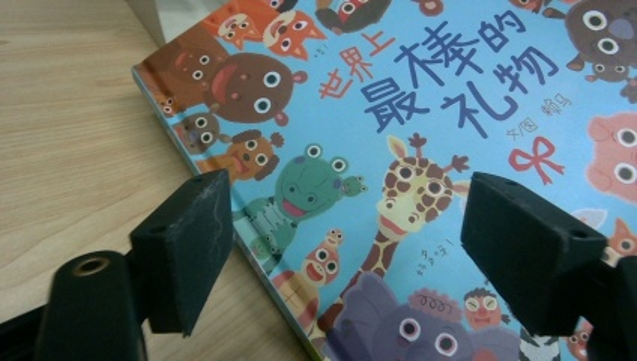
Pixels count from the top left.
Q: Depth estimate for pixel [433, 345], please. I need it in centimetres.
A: 13.7
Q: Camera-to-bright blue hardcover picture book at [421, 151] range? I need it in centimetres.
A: 16.4
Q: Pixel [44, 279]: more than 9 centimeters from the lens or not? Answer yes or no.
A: Yes.
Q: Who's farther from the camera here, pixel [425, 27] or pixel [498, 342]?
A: pixel [425, 27]
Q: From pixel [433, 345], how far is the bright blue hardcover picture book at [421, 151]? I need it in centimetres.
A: 8.9
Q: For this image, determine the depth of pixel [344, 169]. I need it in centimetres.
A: 16.4
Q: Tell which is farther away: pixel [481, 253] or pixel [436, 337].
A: pixel [436, 337]
